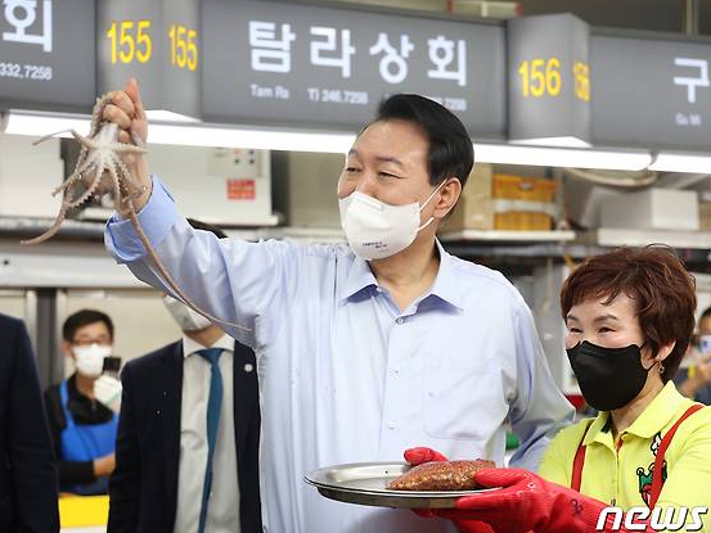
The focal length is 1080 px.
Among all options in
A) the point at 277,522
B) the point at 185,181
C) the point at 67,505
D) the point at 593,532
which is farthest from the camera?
the point at 185,181

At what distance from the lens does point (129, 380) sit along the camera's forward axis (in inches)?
136

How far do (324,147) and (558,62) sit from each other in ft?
2.81

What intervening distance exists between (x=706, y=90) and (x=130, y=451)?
2.33m

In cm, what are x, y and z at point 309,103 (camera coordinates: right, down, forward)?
(-15, -51, 340)

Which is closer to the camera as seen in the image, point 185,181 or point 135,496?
point 135,496

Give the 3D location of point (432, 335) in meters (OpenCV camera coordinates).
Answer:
(0.16, 0.14, 2.17)

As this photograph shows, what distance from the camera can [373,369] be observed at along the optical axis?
7.02 feet

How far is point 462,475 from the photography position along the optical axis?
189 cm

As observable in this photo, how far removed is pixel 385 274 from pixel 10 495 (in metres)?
1.52

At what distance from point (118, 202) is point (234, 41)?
5.56ft

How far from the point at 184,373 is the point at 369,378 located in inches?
56.3

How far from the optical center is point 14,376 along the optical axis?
3152 millimetres

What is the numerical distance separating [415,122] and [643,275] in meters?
0.56

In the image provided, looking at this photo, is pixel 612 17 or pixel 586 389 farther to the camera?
pixel 612 17

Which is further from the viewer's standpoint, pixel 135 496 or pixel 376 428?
pixel 135 496

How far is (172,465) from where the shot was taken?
329cm

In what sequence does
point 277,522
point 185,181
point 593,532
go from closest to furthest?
point 593,532, point 277,522, point 185,181

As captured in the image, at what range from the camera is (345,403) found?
2107 millimetres

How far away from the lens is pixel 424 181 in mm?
2236

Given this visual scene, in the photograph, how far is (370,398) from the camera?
83.6 inches

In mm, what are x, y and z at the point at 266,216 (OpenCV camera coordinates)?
(-491, -278, 5975)

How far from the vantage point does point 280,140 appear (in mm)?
3457
